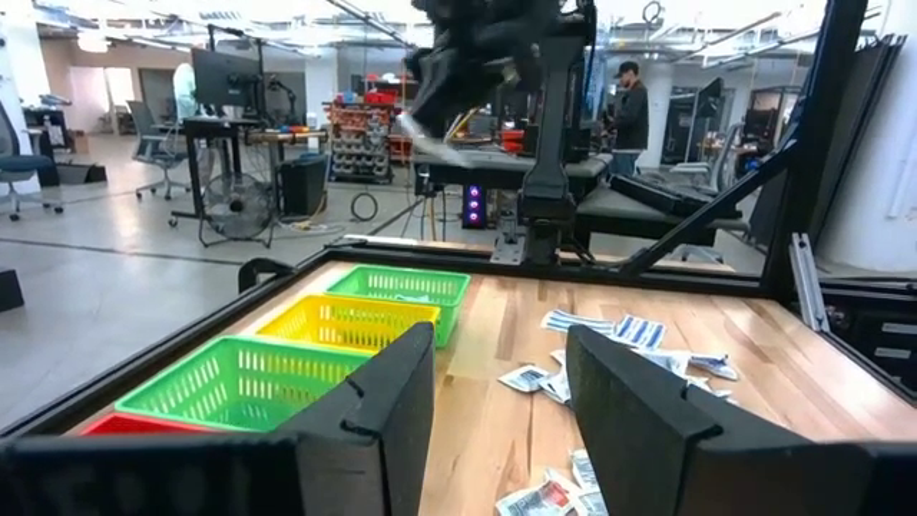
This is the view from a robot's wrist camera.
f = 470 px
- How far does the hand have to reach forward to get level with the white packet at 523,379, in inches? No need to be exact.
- 11 inches
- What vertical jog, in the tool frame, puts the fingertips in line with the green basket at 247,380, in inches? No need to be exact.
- 7 inches down
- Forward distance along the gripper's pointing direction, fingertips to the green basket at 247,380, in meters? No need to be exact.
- 0.23 meters
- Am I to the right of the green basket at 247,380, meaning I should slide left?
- yes
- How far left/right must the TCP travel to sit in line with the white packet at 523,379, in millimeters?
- 49 millimeters right
